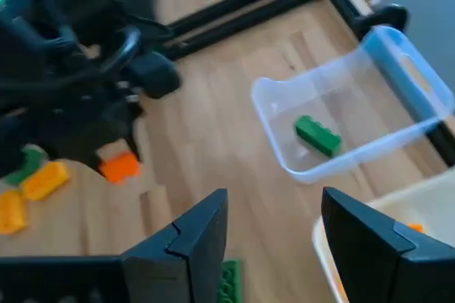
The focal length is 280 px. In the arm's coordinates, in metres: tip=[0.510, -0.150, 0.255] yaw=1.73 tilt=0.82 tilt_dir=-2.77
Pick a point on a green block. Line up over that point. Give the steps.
Green block: pixel (317, 135)
Going straight down, the gripper lands at: (307, 253)
Error right in the image ≈ 0.026 m
Error up in the image ≈ 0.140 m
Image right, in the arm's axes = (cos(yaw), sin(yaw)) = (cos(1.73), sin(1.73)) = (-0.159, 0.987)
Image up, in the arm's axes = (-sin(yaw), cos(yaw)) = (-0.987, -0.159)
Move = error right × image right + error up × image up = 0.026 × (-0.159, 0.987) + 0.140 × (-0.987, -0.159) = (-0.142, 0.003) m
Target = tip + move = (0.510, -0.150) + (-0.142, 0.003) = (0.368, -0.147) m
Length of the move = √((-0.142)² + 0.003²) = 0.142 m
Lined up before the move (within 0.02 m)? 0.142 ≥ 0.02, so no
